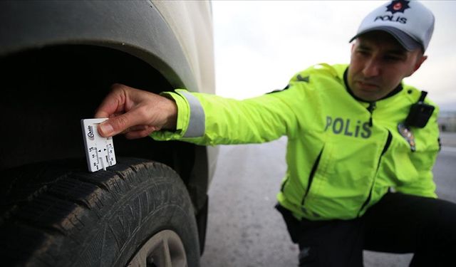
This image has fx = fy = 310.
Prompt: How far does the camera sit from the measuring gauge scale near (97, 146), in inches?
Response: approximately 18.5 in

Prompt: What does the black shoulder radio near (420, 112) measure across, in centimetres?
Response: approximately 6.3 cm

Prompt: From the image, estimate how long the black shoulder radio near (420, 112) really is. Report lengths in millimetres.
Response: approximately 110 mm

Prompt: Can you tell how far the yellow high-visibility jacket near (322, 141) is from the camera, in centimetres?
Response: approximately 86.4 cm

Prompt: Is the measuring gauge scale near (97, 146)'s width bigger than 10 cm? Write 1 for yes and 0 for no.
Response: 0

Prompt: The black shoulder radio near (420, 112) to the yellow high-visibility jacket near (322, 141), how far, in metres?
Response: approximately 0.325 m

